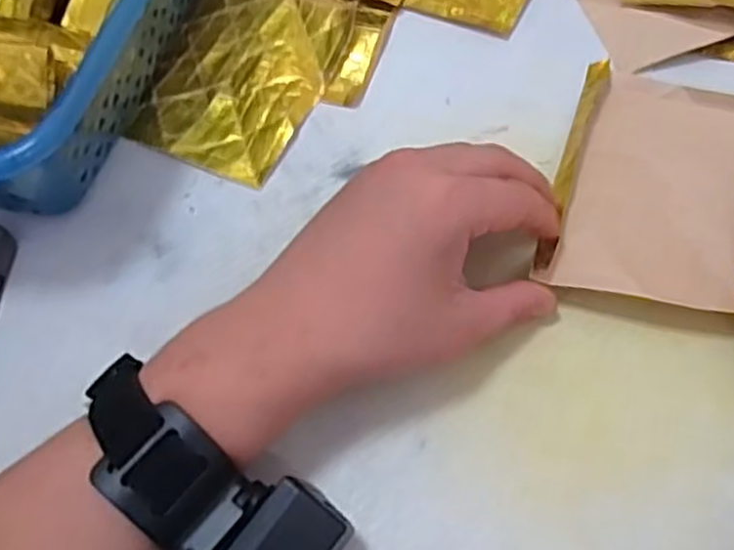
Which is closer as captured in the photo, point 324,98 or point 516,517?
point 516,517

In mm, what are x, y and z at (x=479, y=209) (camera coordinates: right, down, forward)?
(45, -26, 295)

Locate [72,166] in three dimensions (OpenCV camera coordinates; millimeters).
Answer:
(-142, -55, 383)

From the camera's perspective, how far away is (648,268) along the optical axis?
0.35m

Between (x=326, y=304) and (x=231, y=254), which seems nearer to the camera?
(x=326, y=304)

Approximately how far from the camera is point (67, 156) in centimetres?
37.7

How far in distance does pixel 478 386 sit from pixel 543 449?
0.04 metres

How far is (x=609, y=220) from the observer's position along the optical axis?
0.36m

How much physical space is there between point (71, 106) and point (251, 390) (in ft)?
0.50

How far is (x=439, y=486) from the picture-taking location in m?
0.33

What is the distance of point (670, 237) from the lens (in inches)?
14.15

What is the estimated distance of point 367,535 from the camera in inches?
12.78

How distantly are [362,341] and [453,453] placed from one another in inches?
3.02

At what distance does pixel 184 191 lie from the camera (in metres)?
0.41

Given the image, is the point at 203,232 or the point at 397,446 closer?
the point at 397,446

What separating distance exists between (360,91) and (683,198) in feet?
0.62

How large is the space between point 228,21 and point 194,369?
0.25 metres

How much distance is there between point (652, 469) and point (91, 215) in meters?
0.30

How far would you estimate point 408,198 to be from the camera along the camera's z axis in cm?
29.0

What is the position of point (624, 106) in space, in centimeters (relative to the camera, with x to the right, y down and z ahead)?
(14.4, -9.4, 40.5)

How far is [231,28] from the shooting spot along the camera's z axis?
456 millimetres

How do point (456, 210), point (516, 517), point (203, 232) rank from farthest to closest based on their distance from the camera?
point (203, 232) > point (516, 517) > point (456, 210)

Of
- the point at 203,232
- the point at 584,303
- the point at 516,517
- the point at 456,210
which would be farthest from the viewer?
the point at 203,232
